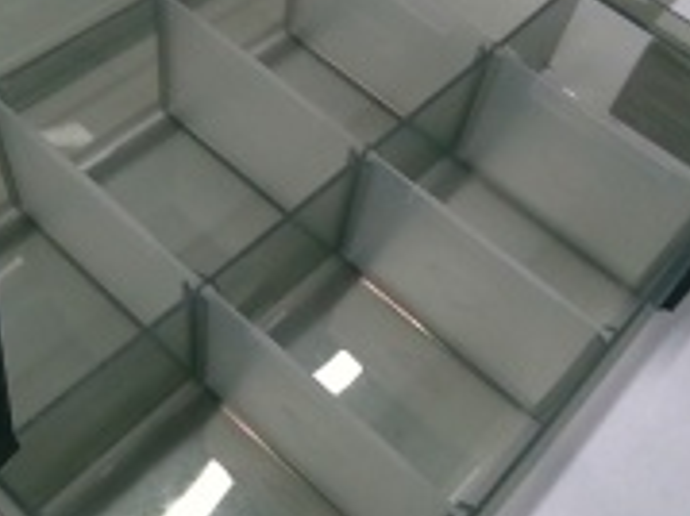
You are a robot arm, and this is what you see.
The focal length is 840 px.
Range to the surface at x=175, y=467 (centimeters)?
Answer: 17.9 centimeters
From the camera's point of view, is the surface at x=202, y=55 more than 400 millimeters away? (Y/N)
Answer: N
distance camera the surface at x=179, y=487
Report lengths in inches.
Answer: 6.9 inches
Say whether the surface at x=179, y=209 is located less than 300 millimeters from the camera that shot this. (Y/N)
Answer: Y
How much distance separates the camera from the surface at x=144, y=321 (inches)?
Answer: 7.6 inches
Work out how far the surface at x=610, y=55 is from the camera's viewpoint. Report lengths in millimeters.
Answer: 238 millimeters
